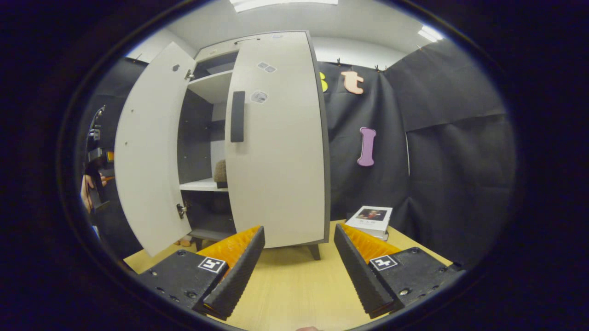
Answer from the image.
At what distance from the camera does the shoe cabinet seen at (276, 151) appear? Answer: 34.8 centimetres
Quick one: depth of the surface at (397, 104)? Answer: 80.6 centimetres
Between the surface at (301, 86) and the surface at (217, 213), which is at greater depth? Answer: the surface at (217, 213)
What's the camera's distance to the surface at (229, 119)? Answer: 30.9 centimetres
